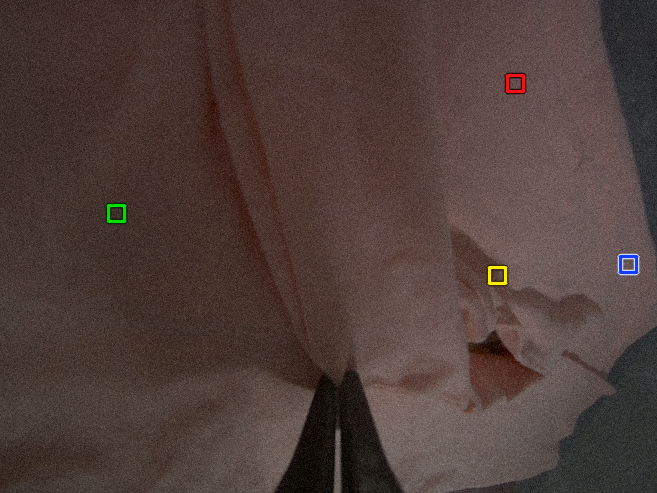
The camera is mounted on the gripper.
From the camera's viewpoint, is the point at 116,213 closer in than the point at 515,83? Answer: yep
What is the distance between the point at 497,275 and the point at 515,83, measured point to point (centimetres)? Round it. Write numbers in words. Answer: eight centimetres
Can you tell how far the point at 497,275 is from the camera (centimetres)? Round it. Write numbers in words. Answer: thirteen centimetres
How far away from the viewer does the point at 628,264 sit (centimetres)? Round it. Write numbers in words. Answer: twenty-one centimetres
